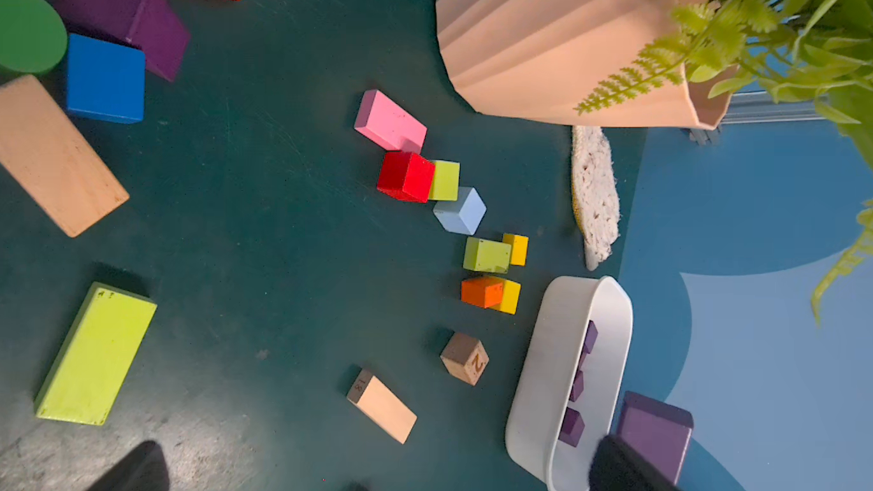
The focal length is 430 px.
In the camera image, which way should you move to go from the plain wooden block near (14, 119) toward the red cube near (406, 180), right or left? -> right
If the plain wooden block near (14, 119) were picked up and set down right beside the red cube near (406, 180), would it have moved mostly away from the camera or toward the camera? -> away from the camera
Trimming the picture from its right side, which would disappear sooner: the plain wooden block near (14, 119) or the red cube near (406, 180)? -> the red cube
